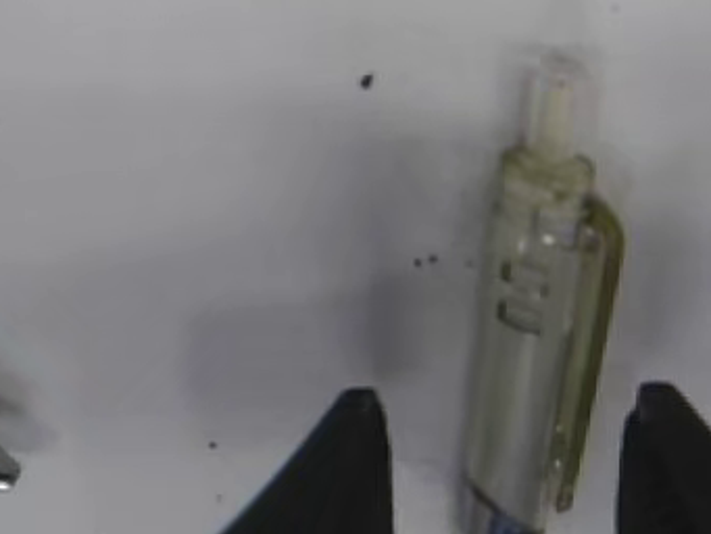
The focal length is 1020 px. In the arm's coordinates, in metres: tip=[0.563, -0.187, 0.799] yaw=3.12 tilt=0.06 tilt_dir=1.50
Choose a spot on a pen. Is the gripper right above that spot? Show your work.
Pen: at (532, 307)
Going straight down, the gripper lands at: (500, 405)
Offset right in the picture: about 0.004 m
Offset up in the picture: about 0.014 m
Picture right, in the arm's axes = (cos(yaw), sin(yaw)) = (cos(3.12), sin(3.12)) = (-1.000, 0.022)
Picture up, in the arm's axes = (-sin(yaw), cos(yaw)) = (-0.022, -1.000)
Move = offset right * picture right + offset up * picture up = 0.004 * (-1.000, 0.022) + 0.014 * (-0.022, -1.000) = (-0.004, -0.014) m
New position = tip + move = (0.563, -0.187) + (-0.004, -0.014) = (0.559, -0.201) m
Distance to move = sqrt((-0.004)^2 + (-0.014)^2) = 0.015 m
Lined up (within 0.02 m)? 0.015 < 0.02, so yes
